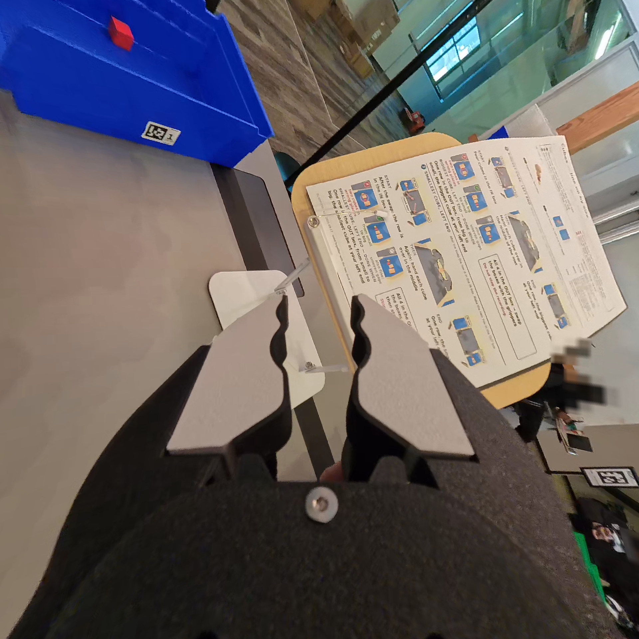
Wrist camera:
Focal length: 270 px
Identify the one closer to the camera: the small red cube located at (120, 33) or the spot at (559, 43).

The small red cube located at (120, 33) is in front.

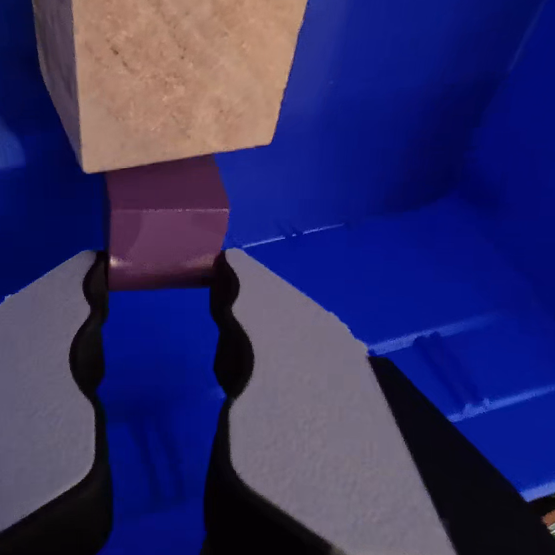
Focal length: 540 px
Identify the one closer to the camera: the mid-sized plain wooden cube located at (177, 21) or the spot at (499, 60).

The mid-sized plain wooden cube located at (177, 21) is in front.

